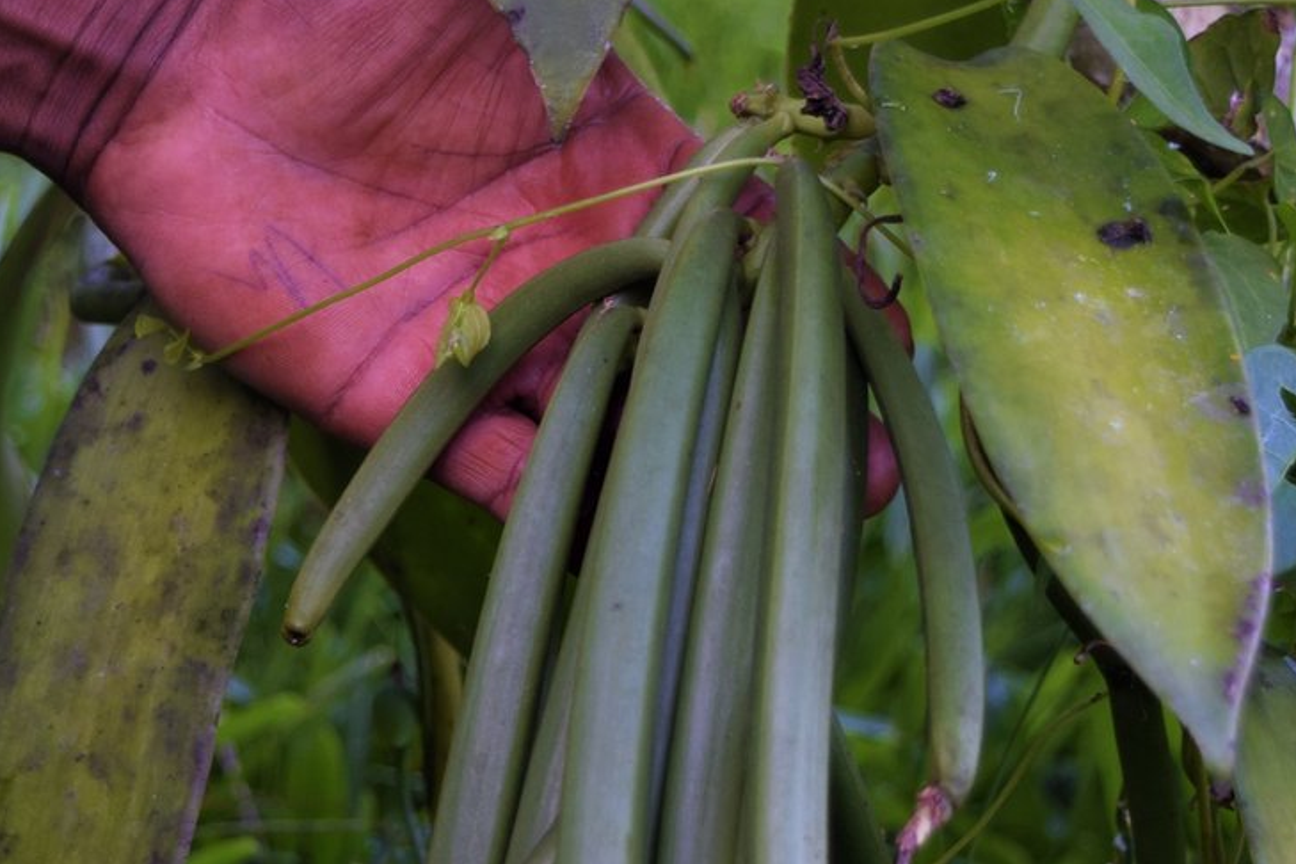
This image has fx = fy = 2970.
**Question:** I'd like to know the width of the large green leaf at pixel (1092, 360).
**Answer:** I'd estimate 4.7 centimetres.

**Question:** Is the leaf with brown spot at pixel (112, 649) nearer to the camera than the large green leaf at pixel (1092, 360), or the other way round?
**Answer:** That would be the large green leaf.

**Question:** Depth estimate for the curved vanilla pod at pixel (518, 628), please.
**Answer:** I'd say 56.6 centimetres.

